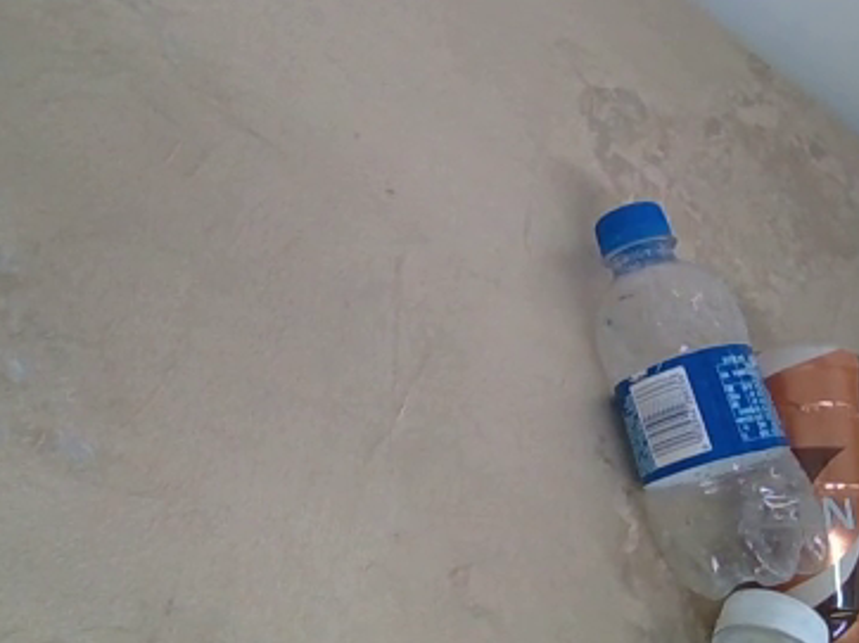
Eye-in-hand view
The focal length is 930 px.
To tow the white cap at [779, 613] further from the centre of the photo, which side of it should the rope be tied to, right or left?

right

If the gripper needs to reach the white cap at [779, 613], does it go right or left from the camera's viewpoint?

right

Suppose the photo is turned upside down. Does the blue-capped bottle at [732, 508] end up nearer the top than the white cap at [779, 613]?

no

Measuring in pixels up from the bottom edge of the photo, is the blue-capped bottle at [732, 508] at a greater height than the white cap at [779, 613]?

yes

